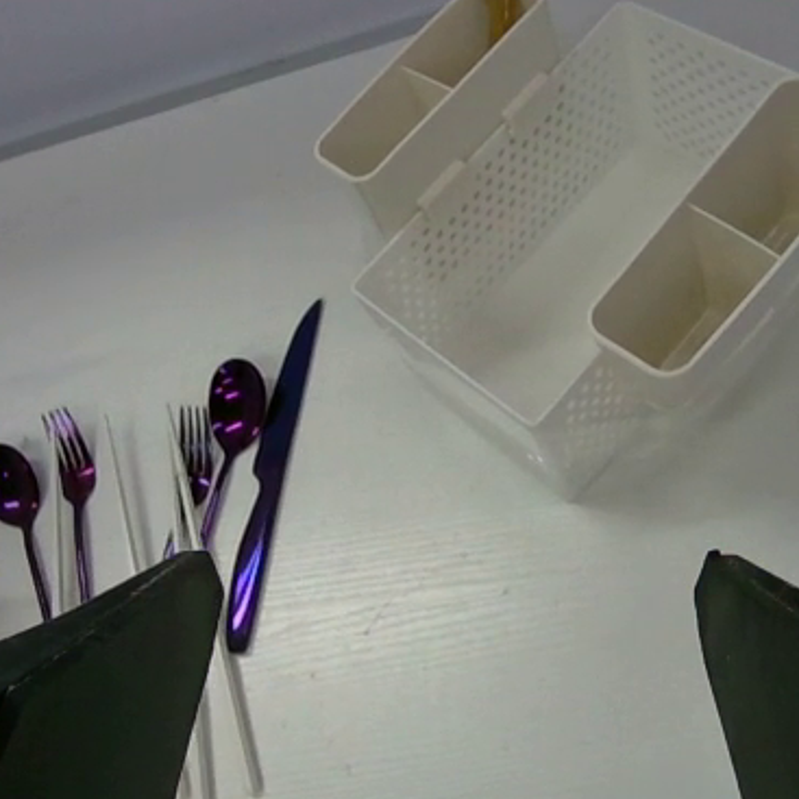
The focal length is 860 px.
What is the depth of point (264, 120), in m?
0.600
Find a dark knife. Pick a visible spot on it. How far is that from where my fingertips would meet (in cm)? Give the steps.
Where the fingertips would meet: at (452, 572), depth: about 14.9 cm
Dark knife: at (281, 416), depth: about 50.2 cm
Ahead = object depth - fingertip depth = 50.2 - 14.9 = 35.3 cm
Right of the fingertips: about -9.9 cm
Down from the fingertips: about -4.1 cm
Total distance = sqrt(ahead^2 + right^2 + down^2) = sqrt(35.3^2 + (-9.9)^2 + (-4.1)^2) = 36.9 cm
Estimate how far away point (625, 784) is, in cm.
38.2
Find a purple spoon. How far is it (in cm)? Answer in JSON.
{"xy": [238, 388], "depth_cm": 49.2}
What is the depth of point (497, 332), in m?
0.480
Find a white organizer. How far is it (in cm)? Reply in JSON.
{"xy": [582, 279], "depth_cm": 47.9}
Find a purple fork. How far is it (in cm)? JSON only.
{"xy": [75, 456], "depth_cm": 53.3}
